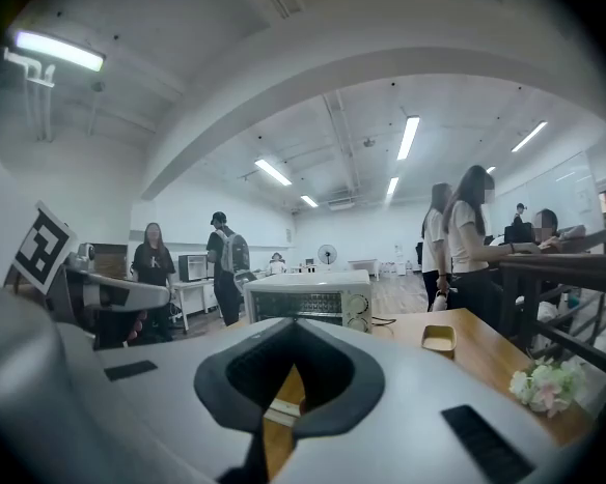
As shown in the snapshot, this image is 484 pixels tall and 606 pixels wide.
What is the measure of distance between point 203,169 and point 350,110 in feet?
10.41

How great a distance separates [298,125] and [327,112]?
0.59 metres

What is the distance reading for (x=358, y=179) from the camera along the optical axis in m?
4.43

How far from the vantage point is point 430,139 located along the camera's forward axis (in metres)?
2.57

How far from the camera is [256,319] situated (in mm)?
526

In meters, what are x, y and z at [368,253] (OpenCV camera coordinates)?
(2.208, 0.382, 5.042)

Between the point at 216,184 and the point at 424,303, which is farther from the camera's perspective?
the point at 216,184

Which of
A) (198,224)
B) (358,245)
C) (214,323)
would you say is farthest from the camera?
(358,245)

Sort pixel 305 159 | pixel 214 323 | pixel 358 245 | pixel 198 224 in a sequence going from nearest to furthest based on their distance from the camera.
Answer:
pixel 214 323 → pixel 198 224 → pixel 305 159 → pixel 358 245

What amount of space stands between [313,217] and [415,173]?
3.70 m

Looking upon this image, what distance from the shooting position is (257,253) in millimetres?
4331

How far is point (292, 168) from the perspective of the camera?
3.77 meters

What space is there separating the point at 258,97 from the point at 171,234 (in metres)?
2.68

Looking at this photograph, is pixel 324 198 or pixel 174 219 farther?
pixel 324 198

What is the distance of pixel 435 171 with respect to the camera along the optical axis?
145.02 inches

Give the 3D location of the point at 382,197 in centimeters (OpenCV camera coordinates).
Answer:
(276.2, -154.7, 503.7)

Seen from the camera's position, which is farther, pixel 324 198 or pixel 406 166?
pixel 324 198

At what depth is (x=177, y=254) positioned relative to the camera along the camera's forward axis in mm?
2412

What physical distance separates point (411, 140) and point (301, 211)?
4444 mm

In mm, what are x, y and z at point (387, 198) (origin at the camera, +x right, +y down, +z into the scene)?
(2925, -1502, 4971)

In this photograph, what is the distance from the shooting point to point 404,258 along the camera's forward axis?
4.60 metres

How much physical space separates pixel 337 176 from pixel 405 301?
3.62 metres

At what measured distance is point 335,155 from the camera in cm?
338.5
